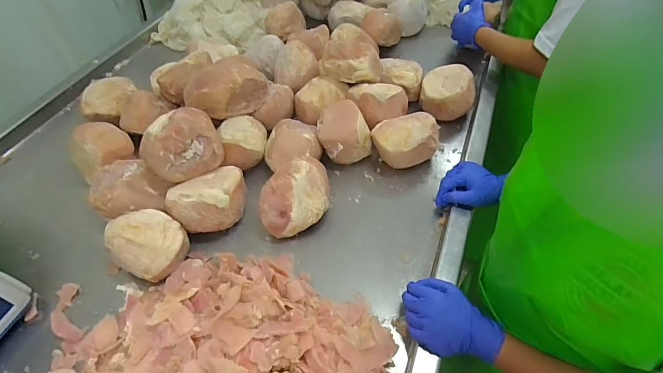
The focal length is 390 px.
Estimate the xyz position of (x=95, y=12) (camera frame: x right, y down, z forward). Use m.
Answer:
(-0.938, -0.690, 1.537)

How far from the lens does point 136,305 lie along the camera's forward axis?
63.7 centimetres

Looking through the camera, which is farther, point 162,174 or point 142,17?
point 142,17

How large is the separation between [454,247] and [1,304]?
2.336 ft

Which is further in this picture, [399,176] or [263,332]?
[399,176]

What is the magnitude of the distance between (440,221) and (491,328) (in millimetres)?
231

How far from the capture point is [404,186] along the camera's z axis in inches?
30.54

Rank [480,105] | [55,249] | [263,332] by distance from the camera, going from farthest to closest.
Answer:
1. [480,105]
2. [55,249]
3. [263,332]

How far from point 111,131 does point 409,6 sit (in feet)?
2.837

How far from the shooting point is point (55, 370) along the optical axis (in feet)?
1.881

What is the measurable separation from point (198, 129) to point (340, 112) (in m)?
0.277

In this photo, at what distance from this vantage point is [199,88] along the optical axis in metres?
0.766

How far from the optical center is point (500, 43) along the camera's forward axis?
2.884ft

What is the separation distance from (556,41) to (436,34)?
0.462 m

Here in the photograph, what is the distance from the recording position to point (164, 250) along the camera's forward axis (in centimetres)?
63.1

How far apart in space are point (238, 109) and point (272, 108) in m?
0.077

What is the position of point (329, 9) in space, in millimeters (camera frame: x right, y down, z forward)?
(-6, -547, 1198)

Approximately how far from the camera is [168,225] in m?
0.658

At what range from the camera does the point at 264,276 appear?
601mm

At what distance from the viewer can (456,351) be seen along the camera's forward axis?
51.8 centimetres

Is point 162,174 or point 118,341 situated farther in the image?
point 162,174

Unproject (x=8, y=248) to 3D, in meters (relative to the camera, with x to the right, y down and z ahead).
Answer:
(-0.595, 0.115, 0.711)

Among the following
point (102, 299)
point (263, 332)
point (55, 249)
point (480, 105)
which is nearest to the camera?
point (263, 332)
